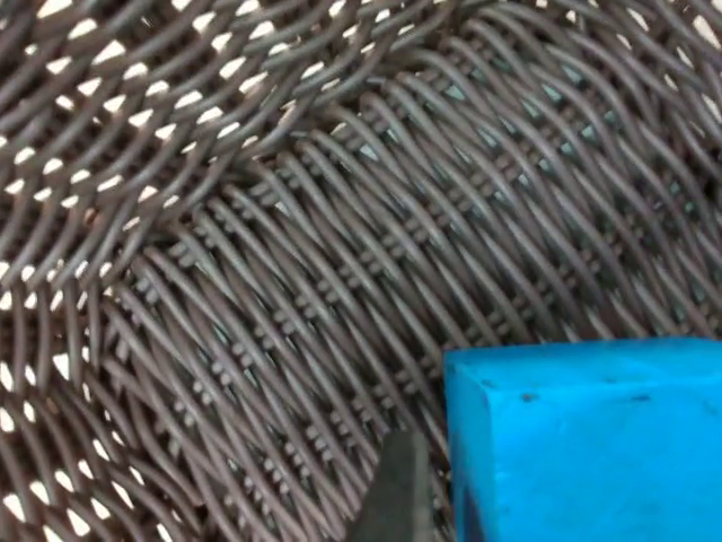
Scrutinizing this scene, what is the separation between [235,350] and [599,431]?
0.079 meters

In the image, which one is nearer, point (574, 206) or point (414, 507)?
point (414, 507)

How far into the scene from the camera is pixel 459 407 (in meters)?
0.112

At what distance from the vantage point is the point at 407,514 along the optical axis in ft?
0.265

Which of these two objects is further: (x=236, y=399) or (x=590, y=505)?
(x=236, y=399)

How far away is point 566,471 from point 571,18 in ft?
0.307

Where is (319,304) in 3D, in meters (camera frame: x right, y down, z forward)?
(-0.008, 0.003, 0.140)

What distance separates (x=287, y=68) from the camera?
12.6 cm

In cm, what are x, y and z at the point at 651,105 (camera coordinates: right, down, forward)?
(5.7, -3.6, 13.6)

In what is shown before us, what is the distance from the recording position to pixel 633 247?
137mm

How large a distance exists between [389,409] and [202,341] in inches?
1.61

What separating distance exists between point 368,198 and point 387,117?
0.053 feet

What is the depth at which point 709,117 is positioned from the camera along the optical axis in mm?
133

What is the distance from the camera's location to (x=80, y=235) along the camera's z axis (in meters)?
0.132

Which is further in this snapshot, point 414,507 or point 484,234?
point 484,234

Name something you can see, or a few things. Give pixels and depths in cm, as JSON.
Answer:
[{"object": "cube", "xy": [586, 442], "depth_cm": 8.5}]

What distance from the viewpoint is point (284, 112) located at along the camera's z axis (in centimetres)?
13.4

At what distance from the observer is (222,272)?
14.1cm
